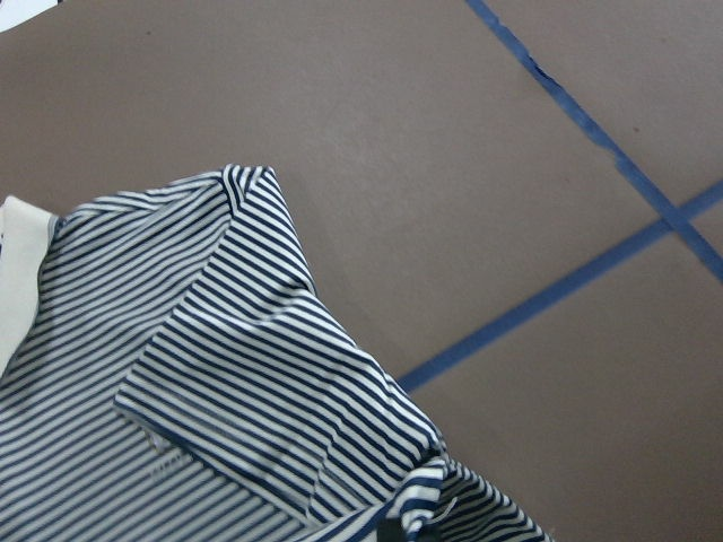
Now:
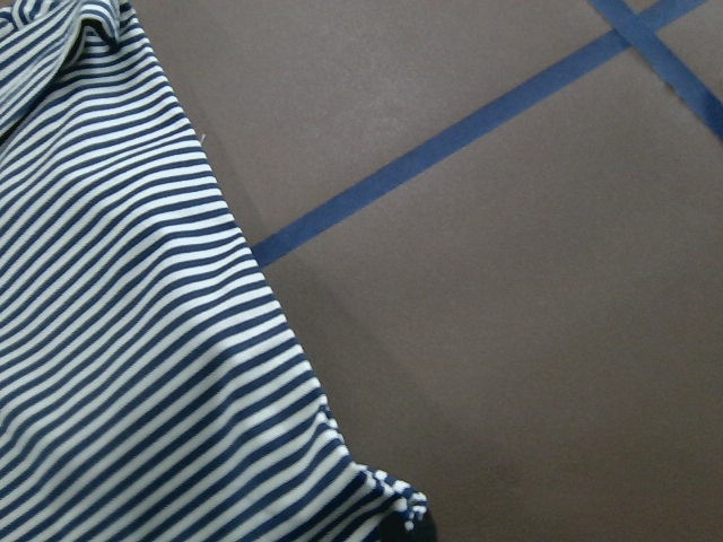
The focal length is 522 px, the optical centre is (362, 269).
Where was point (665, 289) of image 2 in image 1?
[707, 403]
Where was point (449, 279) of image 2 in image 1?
[561, 392]
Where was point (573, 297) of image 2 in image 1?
[647, 407]
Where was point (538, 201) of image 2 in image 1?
[618, 339]
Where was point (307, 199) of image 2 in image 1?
[454, 330]
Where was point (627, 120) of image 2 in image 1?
[674, 283]
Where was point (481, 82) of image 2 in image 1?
[572, 250]
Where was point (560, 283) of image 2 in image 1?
[638, 397]
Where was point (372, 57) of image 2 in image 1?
[492, 226]
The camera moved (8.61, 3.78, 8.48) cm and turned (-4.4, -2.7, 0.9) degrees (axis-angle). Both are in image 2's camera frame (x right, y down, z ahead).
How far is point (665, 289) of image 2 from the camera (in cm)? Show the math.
Match in image 1: (707, 403)
Lens distortion: small
Without the rotation = (707, 403) rotated by (4.4, 2.7, -0.9) degrees = (739, 359)
Shift in x = 739 - 665 = 74 px
Pixels from centre = 739 - 362 = 377 px
Depth = (focal length * move right - pixels from centre * move ahead) / shift = (522 * 8.61 - 377 * 8.48) / 74 = (4494.42 - 3196.96) / 74 = 1297.46 / 74 = 17.5 cm
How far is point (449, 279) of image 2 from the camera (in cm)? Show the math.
Match in image 1: (561, 392)
Lens distortion: small
Without the rotation = (561, 392) rotated by (4.4, 2.7, -0.9) degrees = (588, 349)
Shift in x = 588 - 449 = 139 px
Pixels from centre = 588 - 362 = 226 px
Depth = (focal length * move right - pixels from centre * move ahead) / shift = (522 * 8.61 - 226 * 8.48) / 139 = (4494.42 - 1916.48) / 139 = 2577.94 / 139 = 18.5 cm
